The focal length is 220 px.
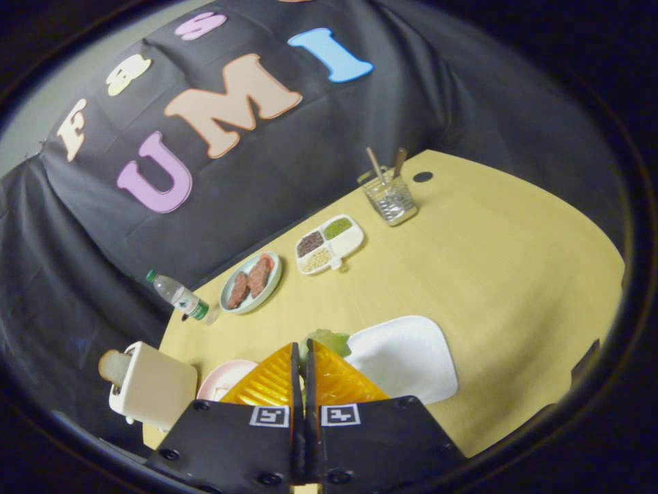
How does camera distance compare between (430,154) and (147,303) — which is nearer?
(430,154)

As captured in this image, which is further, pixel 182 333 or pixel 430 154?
pixel 430 154

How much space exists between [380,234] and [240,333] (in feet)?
1.26

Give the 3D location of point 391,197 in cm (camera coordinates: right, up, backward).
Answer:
(12.3, 11.2, -42.2)

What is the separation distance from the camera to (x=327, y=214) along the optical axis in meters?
0.67

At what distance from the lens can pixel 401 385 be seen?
0.651ft

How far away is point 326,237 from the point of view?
0.53 metres

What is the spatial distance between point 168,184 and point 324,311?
2.407 feet

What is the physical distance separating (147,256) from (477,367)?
110.1 cm

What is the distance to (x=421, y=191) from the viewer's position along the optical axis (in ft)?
1.65

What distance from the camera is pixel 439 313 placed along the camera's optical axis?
0.838 ft

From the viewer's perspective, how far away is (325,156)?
0.69 metres

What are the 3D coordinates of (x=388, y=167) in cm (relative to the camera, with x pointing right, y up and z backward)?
(21.3, 31.8, -72.0)

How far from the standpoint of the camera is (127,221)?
642mm

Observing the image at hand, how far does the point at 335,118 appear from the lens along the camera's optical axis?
0.62 meters

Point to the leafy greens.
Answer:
(329, 339)

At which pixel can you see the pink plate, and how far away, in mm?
(225, 381), 302 mm

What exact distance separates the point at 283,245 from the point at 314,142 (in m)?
0.40

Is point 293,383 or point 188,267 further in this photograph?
point 188,267
